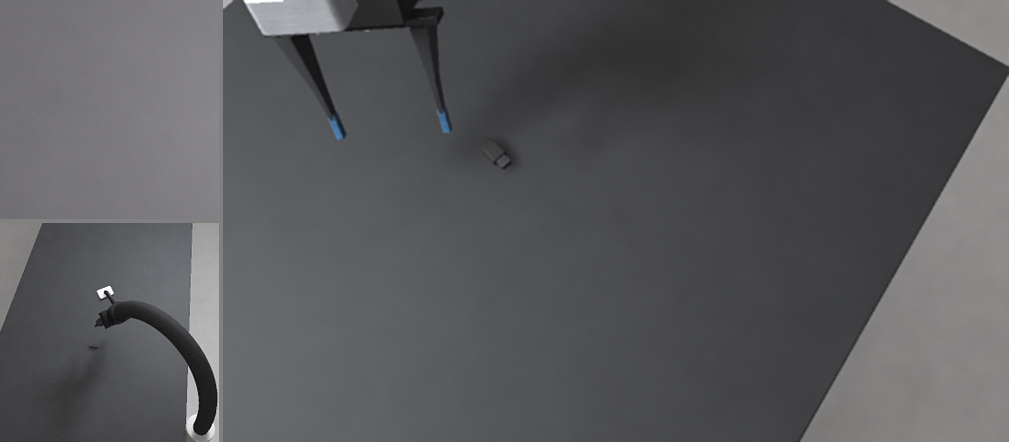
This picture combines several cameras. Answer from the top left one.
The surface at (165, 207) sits 22 centimeters from the camera.
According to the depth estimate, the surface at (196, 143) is 23 centimeters from the camera.
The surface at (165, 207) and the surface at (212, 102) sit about 7 centimeters from each other.
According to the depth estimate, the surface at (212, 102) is 24 centimeters from the camera.
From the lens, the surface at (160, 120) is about 24 centimeters away.
